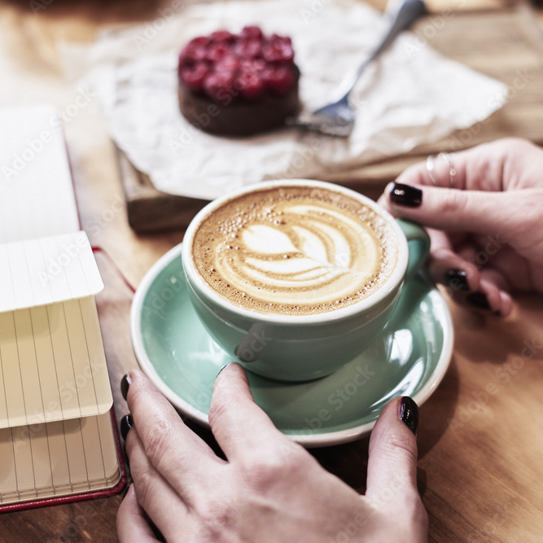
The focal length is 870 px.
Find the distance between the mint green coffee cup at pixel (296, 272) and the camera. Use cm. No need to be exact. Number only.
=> 40
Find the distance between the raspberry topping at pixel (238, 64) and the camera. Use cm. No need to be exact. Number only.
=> 58
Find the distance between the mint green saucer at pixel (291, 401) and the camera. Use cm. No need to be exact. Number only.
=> 40
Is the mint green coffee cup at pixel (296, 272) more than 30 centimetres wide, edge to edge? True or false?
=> false
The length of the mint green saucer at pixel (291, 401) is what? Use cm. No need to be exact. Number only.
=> 15
